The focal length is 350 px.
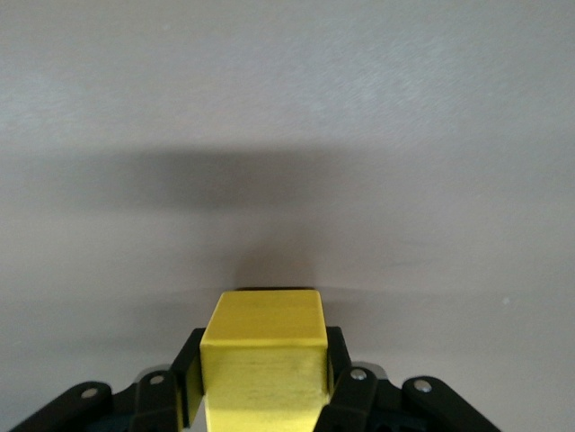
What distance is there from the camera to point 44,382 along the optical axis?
202mm

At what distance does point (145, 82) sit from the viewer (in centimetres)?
15.9

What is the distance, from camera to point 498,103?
15.5 cm

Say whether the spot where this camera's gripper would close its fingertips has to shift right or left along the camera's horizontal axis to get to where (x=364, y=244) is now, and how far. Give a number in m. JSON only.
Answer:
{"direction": "right", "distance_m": 0.048}

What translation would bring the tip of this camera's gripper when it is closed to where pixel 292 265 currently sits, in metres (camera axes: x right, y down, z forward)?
(0.012, -0.035, 0.014)

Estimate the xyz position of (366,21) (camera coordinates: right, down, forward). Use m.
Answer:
(0.033, -0.085, 0.149)

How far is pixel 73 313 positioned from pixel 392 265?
6.85 inches

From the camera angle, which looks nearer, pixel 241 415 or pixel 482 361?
pixel 241 415

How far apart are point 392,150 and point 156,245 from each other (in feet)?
0.412

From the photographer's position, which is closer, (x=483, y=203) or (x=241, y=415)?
(x=241, y=415)

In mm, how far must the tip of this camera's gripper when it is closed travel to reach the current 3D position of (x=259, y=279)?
33

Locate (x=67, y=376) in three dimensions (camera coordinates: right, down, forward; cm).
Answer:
(-12.9, 9.2, 20.0)

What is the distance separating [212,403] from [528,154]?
17.6 centimetres

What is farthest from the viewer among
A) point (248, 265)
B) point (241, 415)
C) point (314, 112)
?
point (248, 265)

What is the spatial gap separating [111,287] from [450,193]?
0.180 meters

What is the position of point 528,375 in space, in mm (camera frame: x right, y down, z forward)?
(131, 86, 188)

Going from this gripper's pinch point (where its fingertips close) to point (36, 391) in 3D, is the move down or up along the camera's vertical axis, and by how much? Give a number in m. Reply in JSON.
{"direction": "down", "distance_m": 0.043}

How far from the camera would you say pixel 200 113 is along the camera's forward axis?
16.1 centimetres

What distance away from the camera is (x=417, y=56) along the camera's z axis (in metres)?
0.151

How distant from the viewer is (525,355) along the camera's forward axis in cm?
18.5

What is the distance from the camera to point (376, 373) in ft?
0.397

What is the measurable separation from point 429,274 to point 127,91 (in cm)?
17.1

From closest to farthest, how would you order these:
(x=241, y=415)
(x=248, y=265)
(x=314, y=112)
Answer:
(x=241, y=415) < (x=314, y=112) < (x=248, y=265)

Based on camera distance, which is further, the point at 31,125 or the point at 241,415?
the point at 31,125

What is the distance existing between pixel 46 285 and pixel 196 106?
0.419ft

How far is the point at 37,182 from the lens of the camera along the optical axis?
17.2 centimetres

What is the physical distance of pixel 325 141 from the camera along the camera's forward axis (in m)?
0.162
